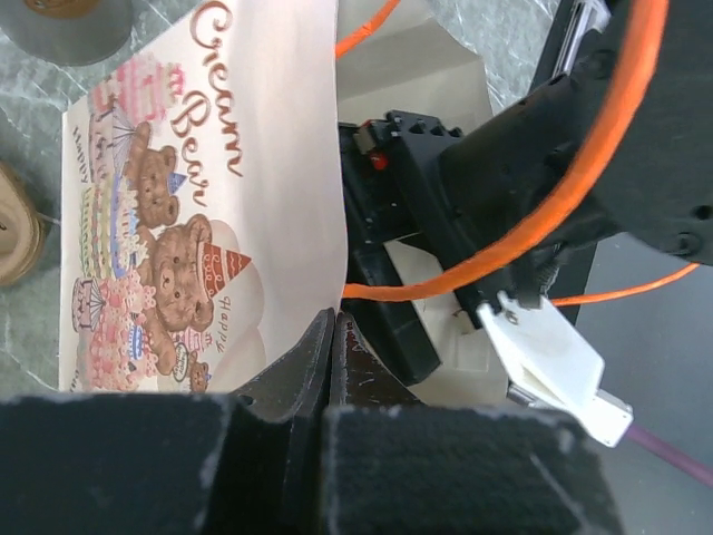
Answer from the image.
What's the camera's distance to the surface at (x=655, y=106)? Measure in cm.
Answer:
about 10.8 cm
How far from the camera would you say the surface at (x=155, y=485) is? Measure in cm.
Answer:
about 3.0 cm
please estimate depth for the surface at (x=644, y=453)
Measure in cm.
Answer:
about 52.8 cm
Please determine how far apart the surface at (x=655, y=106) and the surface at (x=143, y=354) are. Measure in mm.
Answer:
about 218 mm
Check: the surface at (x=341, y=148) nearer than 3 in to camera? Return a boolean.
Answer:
false
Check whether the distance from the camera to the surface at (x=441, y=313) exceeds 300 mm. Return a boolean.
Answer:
false
